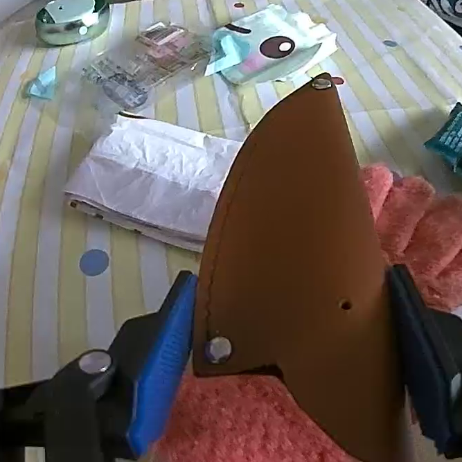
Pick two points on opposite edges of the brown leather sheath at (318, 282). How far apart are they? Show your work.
Real span ≈ 5.0 cm
Opposite edges: (196, 299), (385, 273)
Span in the image = √((385 - 196)² + (299 - 273)²) = 191 px
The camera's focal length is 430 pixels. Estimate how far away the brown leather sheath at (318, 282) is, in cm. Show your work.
Distance from the camera = focal length × real span / span in the image = 430 × 5.0 / 191 = 11.3 cm
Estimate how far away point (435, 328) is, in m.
0.087
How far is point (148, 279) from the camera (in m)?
0.180
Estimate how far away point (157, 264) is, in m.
0.186
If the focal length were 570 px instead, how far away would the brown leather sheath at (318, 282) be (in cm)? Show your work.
Distance from the camera = focal length × real span / span in the image = 570 × 5.0 / 191 = 14.9 cm
